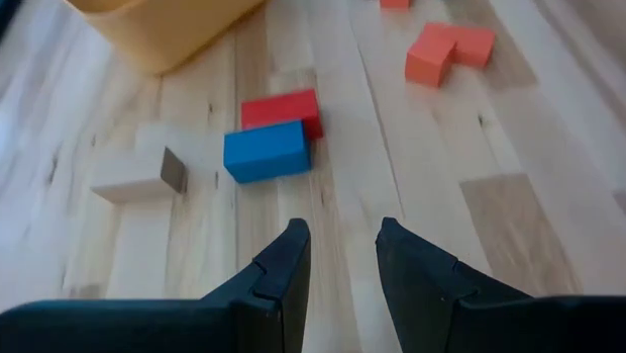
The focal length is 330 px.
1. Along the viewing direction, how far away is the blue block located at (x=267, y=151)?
About 23.5 cm.
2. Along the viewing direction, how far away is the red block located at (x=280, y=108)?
About 25.3 cm.
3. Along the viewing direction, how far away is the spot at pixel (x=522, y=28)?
About 29.1 cm.
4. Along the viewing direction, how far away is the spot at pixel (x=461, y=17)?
About 30.9 cm.
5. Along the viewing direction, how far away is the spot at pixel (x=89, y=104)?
About 33.5 cm.
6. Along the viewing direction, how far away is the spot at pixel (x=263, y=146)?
About 23.8 cm.
